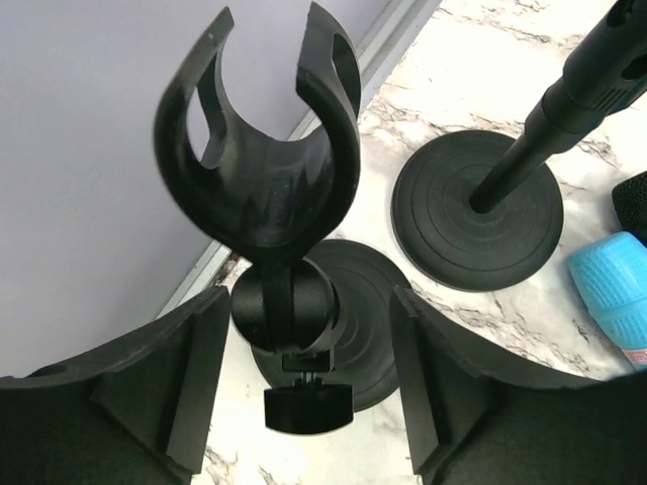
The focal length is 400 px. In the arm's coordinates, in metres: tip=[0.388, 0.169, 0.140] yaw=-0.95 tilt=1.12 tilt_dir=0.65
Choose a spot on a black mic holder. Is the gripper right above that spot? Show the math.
Black mic holder: at (258, 162)
Going straight down, the gripper lands at: (308, 297)
Gap right in the image ≈ -0.006 m
Gap up in the image ≈ 0.025 m
Image right, in the arm's axes = (cos(yaw), sin(yaw)) = (cos(-0.95), sin(-0.95)) = (0.582, -0.813)
Image up, in the arm's axes = (-sin(yaw), cos(yaw)) = (0.813, 0.582)
Move = gap right × image right + gap up × image up = -0.006 × (0.582, -0.813) + 0.025 × (0.813, 0.582) = (0.017, 0.019) m
Goal = tip + move = (0.388, 0.169) + (0.017, 0.019) = (0.405, 0.188) m
Length of the move = √(0.017² + 0.019²) = 0.025 m
Lined up (within 0.02 m)? 0.025 ≥ 0.02, so no
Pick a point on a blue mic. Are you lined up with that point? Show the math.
Blue mic: at (612, 283)
Going straight down, the gripper lands at: (308, 297)
Gap right in the image ≈ 0.164 m
Gap up in the image ≈ 0.016 m
Image right, in the arm's axes = (cos(yaw), sin(yaw)) = (cos(-0.95), sin(-0.95)) = (0.582, -0.813)
Image up, in the arm's axes = (-sin(yaw), cos(yaw)) = (0.813, 0.582)
Move = gap right × image right + gap up × image up = 0.164 × (0.582, -0.813) + 0.016 × (0.813, 0.582) = (0.108, -0.124) m
Goal = tip + move = (0.388, 0.169) + (0.108, -0.124) = (0.496, 0.045) m
Length of the move = √(0.108² + (-0.124)²) = 0.164 m
Lined up (within 0.02 m)? 0.164 ≥ 0.02, so no
